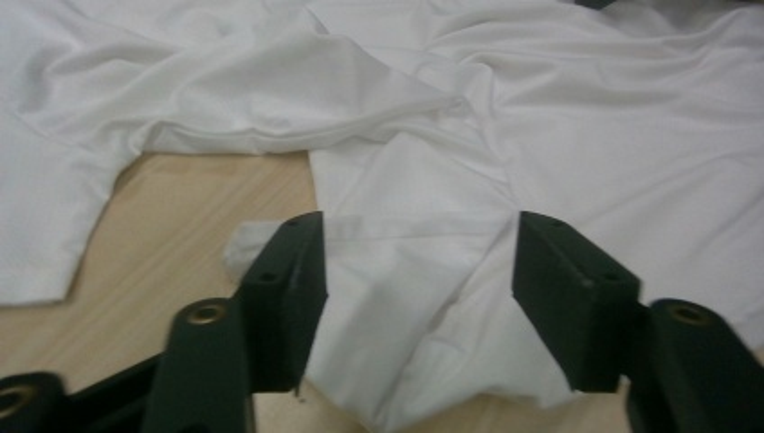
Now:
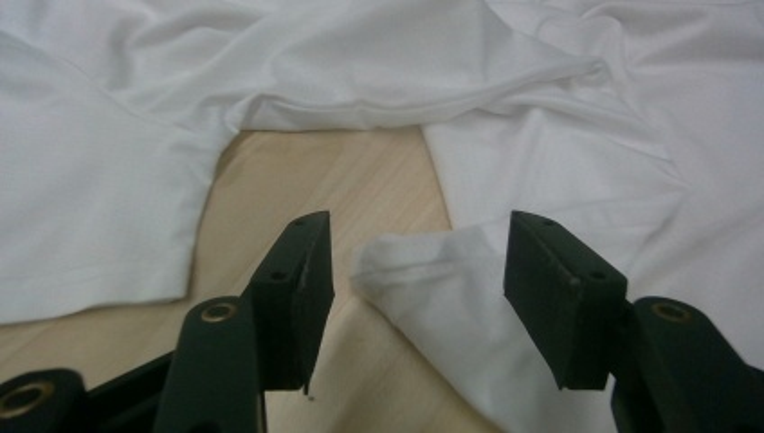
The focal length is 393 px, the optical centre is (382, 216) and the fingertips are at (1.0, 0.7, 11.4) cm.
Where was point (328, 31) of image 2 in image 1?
[229, 67]
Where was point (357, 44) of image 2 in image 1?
[255, 78]
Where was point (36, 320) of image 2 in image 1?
out of view
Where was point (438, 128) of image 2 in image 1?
[320, 153]
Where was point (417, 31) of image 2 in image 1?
[306, 68]
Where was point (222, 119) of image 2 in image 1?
[125, 142]
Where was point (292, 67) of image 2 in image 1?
[197, 97]
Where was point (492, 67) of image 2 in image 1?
[368, 100]
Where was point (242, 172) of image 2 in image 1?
[140, 189]
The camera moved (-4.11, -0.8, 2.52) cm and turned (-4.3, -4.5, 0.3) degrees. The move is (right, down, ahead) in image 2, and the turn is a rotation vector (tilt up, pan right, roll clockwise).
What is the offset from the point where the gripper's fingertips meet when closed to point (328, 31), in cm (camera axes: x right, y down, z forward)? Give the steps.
Same point in image 1: (229, 67)
Lens distortion: small
With the camera's turn undone = (229, 67) rotated by (4.3, 4.5, -0.3) degrees = (259, 38)
Shift in x = 259 − 328 = -69 px
Pixels from centre = 259 − 382 = -123 px
Depth = (focal length × move right − pixels from centre × move ahead) / shift = (393 × (-4.11) − (-123) × 2.52) / (-69) = (-1615.23 − (-309.96)) / (-69) = -1305.27 / (-69) = 18.9 cm
Right of the camera = (x − centre x) × depth / focal length = (328 − 382) × 18.9 / 393 = -2.6 cm
Down from the camera = (y − centre y) × depth / focal length = (31 − 216) × 18.9 / 393 = -8.9 cm
Offset = (right, down, depth) − fingertips = (-2.6, -8.9, 18.9) − (1.0, 0.7, 11.4) = (-3.6, -9.6, 7.5) cm
Is that point where the fingertips would close? no
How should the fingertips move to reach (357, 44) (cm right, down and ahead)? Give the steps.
Same point in image 1: (255, 78)
Lens distortion: small
With the camera's turn undone = (255, 78) rotated by (4.3, 4.5, -0.3) degrees = (284, 48)
Shift in x = 284 − 357 = -73 px
Pixels from centre = 284 − 382 = -98 px
Depth = (focal length × move right − pixels from centre × move ahead) / shift = (393 × (-4.11) − (-98) × 2.52) / (-73) = (-1615.23 − (-246.96)) / (-73) = -1368.27 / (-73) = 18.7 cm
Right of the camera = (x − centre x) × depth / focal length = (357 − 382) × 18.7 / 393 = -1.2 cm
Down from the camera = (y − centre y) × depth / focal length = (44 − 216) × 18.7 / 393 = -8.2 cm
Offset = (right, down, depth) − fingertips = (-1.2, -8.2, 18.7) − (1.0, 0.7, 11.4) = (-2.2, -8.9, 7.3) cm
Is that point where the fingertips would close? no
